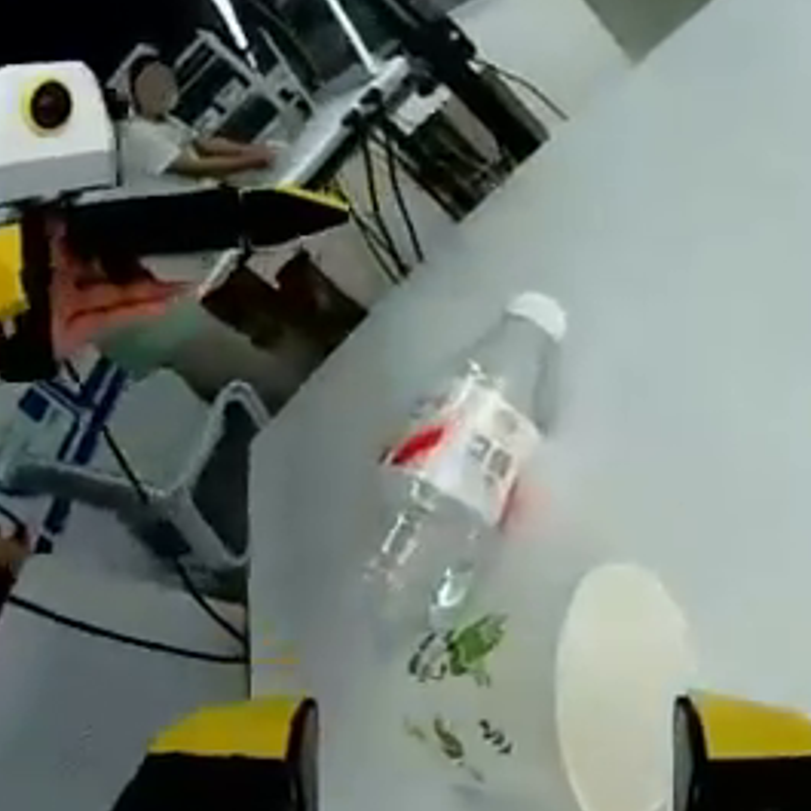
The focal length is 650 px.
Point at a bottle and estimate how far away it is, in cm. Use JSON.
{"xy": [469, 439], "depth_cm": 26.7}
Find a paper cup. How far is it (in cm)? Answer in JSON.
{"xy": [540, 699], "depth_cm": 14.2}
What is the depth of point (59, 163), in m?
0.223
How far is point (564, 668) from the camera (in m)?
0.144
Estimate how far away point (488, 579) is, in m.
0.273
